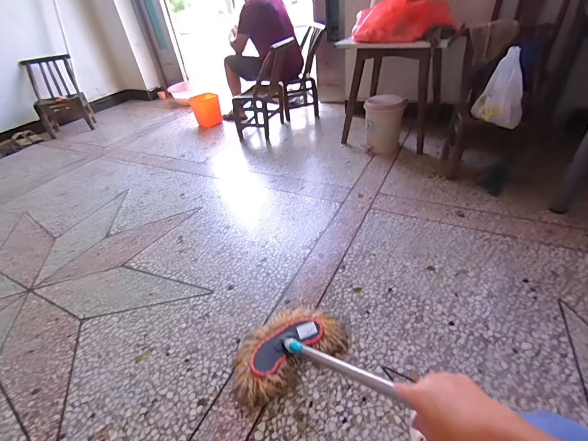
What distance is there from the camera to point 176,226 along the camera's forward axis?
1.572 meters

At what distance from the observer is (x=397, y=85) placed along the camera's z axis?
2.069 metres

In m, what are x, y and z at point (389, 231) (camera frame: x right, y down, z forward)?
(0.433, 0.052, 1.381)

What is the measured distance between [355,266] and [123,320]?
90.8 centimetres

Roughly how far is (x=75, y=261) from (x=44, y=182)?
1.224 m

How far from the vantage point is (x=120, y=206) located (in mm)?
1825

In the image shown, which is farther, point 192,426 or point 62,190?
point 62,190

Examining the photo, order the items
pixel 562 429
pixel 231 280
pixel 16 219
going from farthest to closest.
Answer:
pixel 16 219, pixel 231 280, pixel 562 429

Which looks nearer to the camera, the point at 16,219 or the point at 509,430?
the point at 509,430

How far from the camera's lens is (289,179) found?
6.139 feet

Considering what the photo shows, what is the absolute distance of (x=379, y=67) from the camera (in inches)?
86.87

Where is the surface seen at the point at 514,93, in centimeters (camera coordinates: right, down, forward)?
(97.2, -55.9, 134.8)

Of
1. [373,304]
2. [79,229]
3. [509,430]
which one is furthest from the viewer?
[79,229]

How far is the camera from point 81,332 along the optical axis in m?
1.109

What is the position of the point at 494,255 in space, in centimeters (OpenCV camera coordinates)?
(79.0, 13.9, 119.7)

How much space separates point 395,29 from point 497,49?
0.519m

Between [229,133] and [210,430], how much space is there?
7.458 feet

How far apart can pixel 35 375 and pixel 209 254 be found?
0.699 meters

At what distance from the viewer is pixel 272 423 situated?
0.804 m

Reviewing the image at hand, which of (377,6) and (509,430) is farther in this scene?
(377,6)

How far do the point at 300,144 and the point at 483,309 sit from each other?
1.708 m

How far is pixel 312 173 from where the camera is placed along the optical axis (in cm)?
190.2

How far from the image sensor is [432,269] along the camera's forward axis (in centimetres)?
117.4
